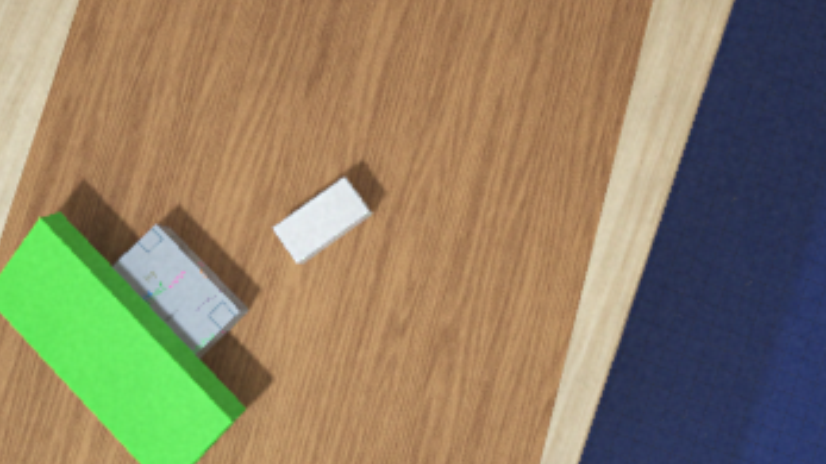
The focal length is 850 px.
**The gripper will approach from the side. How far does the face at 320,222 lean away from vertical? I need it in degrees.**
90 deg

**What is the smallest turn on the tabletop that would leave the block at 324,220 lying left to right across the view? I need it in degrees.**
36 deg

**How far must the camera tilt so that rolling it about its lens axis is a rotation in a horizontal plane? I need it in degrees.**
5 deg

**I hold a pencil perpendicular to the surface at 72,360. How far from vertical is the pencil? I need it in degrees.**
25 deg

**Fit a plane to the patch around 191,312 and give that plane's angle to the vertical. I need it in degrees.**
90 deg

